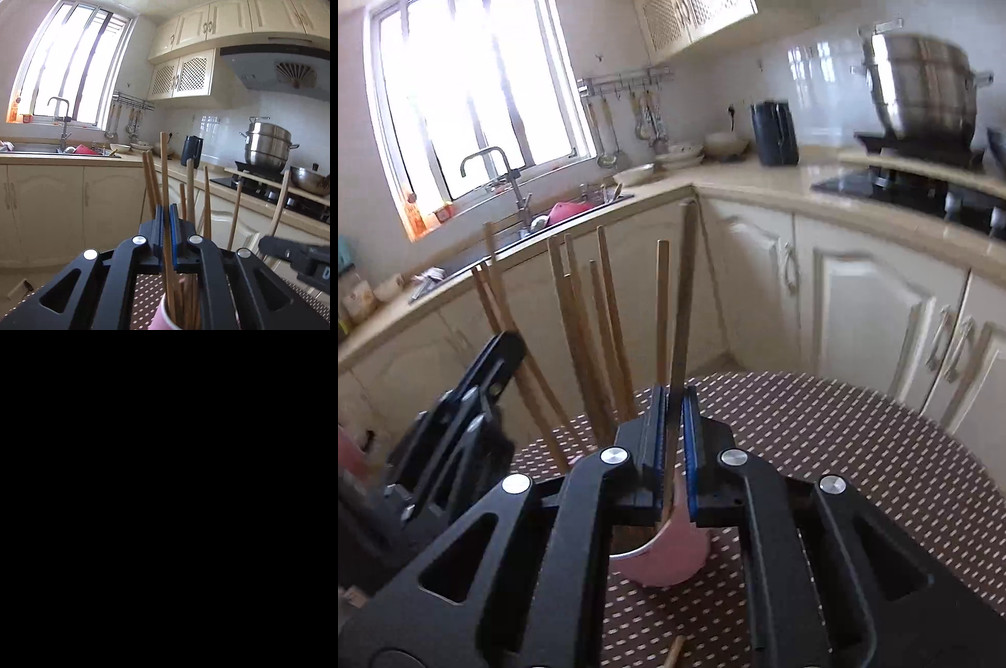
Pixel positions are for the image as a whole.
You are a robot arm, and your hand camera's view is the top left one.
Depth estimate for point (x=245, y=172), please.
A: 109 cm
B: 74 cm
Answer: B
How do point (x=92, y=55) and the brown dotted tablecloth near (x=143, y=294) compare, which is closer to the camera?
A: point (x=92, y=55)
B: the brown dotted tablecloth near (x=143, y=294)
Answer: B
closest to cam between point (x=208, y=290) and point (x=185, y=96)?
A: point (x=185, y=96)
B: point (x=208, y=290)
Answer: B
